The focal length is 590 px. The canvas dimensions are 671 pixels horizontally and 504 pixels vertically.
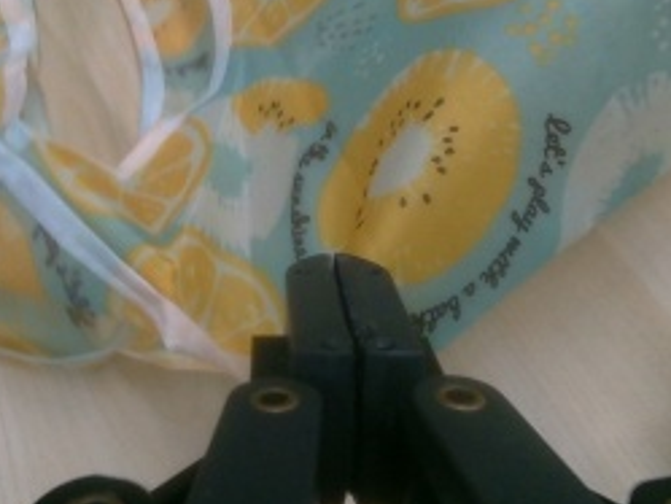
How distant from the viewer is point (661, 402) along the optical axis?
15.3cm

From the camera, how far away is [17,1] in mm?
213

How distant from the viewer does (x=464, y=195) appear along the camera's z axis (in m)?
0.14

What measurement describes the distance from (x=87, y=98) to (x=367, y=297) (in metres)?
0.15

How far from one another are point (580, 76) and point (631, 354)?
72 millimetres

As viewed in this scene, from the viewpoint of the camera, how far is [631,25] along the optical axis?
0.462 ft

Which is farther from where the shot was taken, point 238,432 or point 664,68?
point 664,68

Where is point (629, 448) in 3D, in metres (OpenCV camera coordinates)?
(0.071, 0.048, 0.148)

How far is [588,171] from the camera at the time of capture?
0.486ft

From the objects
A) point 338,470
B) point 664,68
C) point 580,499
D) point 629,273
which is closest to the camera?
point 580,499

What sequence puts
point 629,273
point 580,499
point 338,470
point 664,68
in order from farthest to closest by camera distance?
point 629,273 > point 664,68 > point 338,470 > point 580,499

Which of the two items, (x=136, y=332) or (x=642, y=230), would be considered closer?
(x=136, y=332)

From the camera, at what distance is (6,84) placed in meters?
0.20

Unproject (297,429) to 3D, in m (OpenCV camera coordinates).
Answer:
(-0.004, 0.020, 0.064)

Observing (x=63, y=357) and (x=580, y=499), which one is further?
(x=63, y=357)

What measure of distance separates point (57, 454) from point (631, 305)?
0.16 meters

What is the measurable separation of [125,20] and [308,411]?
0.19 meters

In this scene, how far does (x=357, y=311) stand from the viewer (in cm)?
8.7

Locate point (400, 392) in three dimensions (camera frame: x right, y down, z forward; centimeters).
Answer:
(0.8, 1.8, 7.8)

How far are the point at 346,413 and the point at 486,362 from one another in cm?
8.8

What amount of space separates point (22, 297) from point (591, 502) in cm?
14.0

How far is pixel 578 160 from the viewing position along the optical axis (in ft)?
0.48

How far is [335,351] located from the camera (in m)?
0.08
